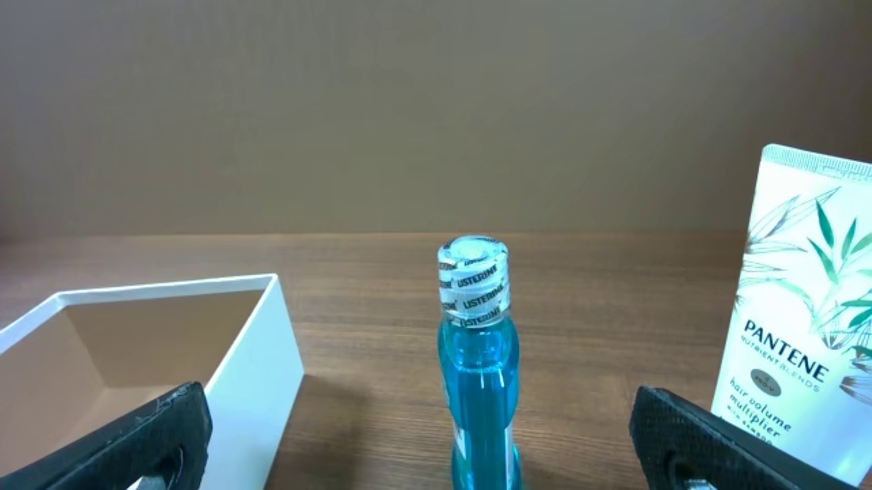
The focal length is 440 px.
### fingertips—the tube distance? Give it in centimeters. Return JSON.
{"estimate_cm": 15.3}

